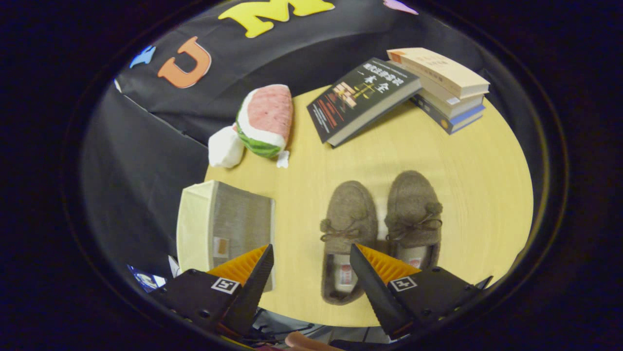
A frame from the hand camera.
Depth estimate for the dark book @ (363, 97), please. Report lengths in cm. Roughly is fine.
The depth is 28 cm.
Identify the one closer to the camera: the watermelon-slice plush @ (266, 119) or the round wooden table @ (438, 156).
I'd say the round wooden table.
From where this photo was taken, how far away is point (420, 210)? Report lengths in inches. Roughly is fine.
Somewhere near 6 in.
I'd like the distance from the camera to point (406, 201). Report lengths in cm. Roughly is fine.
It's roughly 18 cm from the lens.
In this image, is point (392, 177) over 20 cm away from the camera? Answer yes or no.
Yes
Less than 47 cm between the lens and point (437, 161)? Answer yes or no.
Yes
